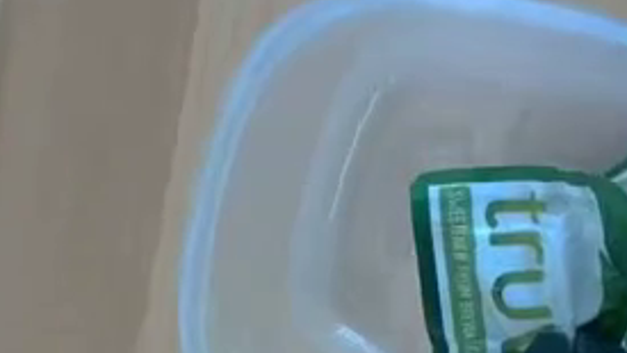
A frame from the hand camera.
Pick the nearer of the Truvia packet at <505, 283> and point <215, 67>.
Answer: the Truvia packet at <505, 283>
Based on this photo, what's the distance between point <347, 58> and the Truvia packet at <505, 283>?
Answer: approx. 0.080 m
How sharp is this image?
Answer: The image is somewhat soft and blurry, though the large letters can still be read.
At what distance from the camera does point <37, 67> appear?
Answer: approx. 0.199 m
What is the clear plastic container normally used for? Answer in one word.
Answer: Storage
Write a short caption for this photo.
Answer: Green sweetener packet in a clear container
